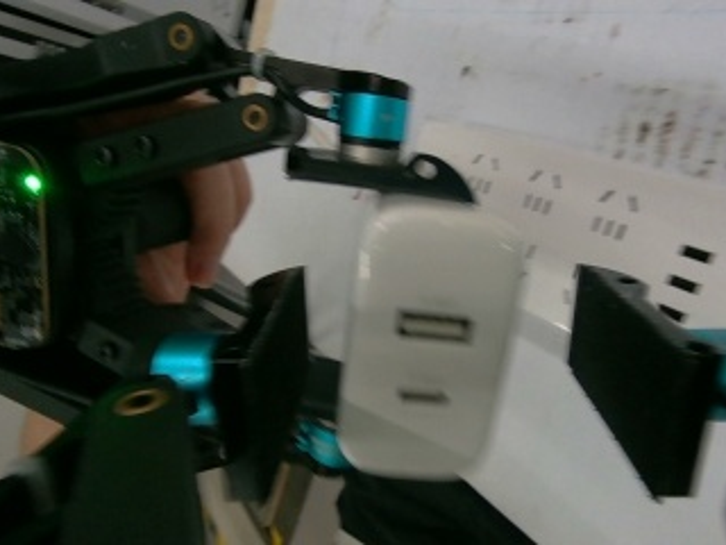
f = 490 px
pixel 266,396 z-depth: 3.3 inches.
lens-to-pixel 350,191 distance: 16.7 inches.
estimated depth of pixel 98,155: 4.9 inches.
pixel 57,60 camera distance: 4.7 inches.
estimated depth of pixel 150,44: 4.6 inches.
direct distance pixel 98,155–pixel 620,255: 8.6 inches.
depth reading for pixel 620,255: 9.1 inches.
